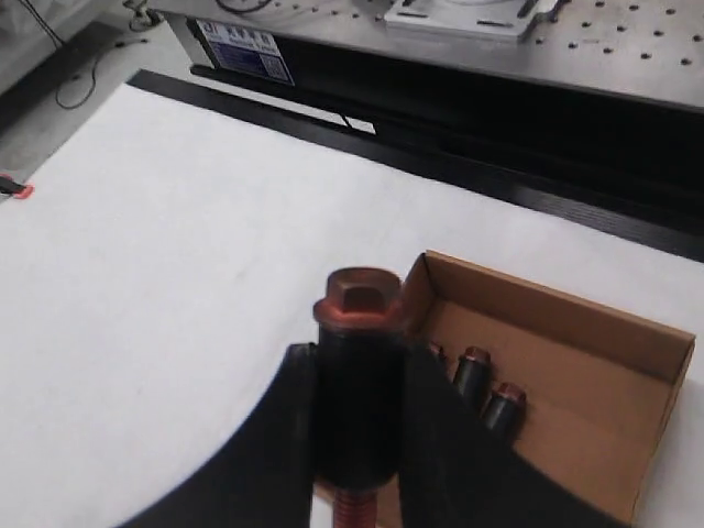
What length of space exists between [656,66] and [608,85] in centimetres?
3.3

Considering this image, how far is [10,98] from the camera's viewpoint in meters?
2.42

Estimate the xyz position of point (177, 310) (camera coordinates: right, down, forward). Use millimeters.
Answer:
(-144, 58, 434)

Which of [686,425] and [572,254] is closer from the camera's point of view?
[686,425]

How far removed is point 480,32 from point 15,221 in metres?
0.50

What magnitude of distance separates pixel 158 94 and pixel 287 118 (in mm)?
189

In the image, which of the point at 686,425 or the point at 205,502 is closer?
the point at 205,502

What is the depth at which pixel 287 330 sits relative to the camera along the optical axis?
0.39 meters

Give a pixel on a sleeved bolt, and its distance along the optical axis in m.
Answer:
[358,300], 0.101 m

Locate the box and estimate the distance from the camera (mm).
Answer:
[550,303], 305 mm

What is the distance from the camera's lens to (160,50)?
230.9 cm

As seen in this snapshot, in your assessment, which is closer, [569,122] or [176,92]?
[569,122]

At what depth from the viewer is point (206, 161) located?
0.53 metres

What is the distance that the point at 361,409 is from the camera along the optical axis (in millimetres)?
102

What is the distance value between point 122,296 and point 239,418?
17.0cm

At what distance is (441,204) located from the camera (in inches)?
16.56

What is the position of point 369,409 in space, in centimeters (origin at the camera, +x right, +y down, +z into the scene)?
(0.2, 3.2, 10.2)

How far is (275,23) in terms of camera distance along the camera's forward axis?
1.774 feet

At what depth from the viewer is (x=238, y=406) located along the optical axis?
1.212ft
